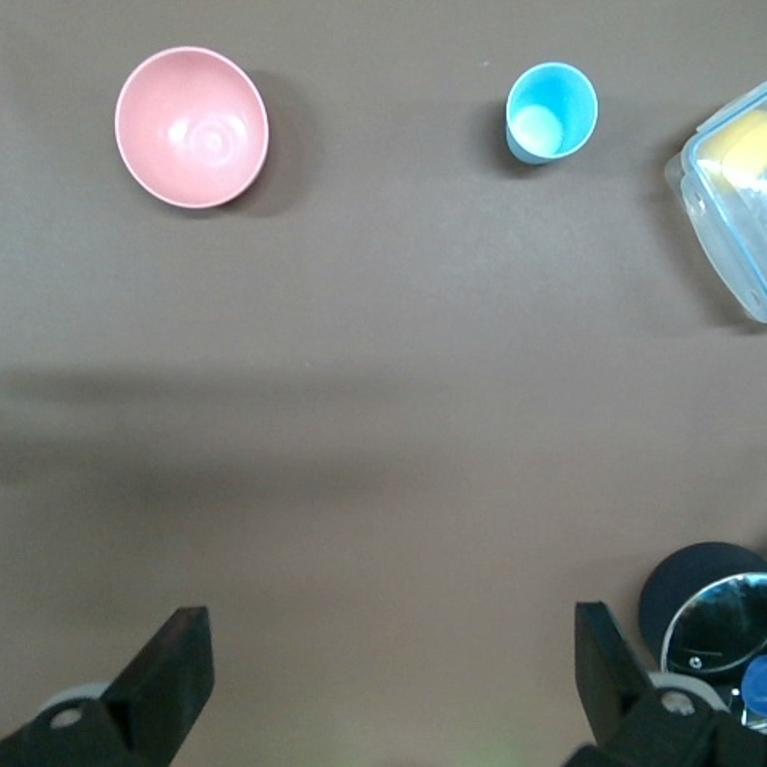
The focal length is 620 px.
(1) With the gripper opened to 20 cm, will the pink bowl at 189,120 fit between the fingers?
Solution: yes
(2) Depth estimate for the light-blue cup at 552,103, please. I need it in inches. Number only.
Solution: 22.6
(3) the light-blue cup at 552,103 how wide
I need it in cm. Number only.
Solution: 8.3
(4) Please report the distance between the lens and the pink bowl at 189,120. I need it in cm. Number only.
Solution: 57.7
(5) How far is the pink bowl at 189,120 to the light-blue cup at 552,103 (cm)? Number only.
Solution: 34.0
